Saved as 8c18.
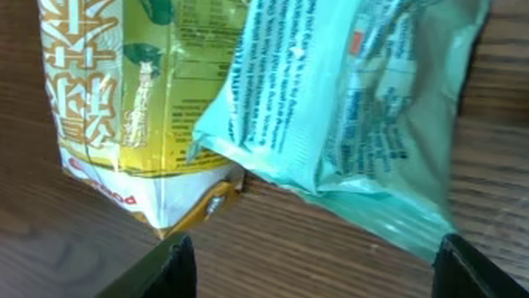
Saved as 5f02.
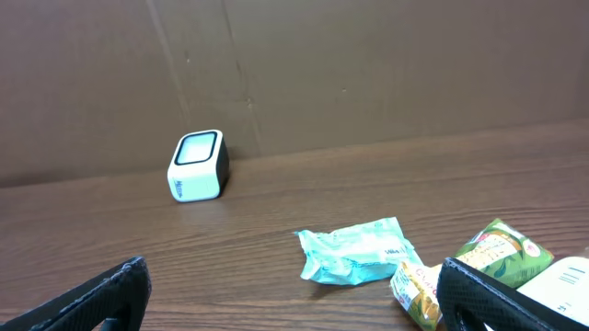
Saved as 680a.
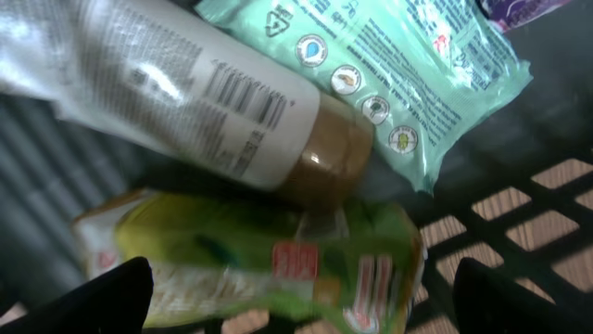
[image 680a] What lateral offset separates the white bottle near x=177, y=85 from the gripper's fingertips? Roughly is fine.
0.04 meters to the left
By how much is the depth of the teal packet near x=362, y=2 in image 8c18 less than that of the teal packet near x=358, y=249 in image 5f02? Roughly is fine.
0.22 meters
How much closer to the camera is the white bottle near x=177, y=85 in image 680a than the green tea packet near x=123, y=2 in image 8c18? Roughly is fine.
0.04 meters
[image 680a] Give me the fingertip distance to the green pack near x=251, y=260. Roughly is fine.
~0.03 meters
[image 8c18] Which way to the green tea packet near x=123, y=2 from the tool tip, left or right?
left
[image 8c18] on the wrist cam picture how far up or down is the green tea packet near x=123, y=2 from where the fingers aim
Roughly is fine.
0.03 meters up
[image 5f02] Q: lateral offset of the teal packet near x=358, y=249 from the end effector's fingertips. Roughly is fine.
0.07 meters to the right
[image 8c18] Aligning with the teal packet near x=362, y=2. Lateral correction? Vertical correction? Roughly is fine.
0.01 meters to the right; 0.04 meters up
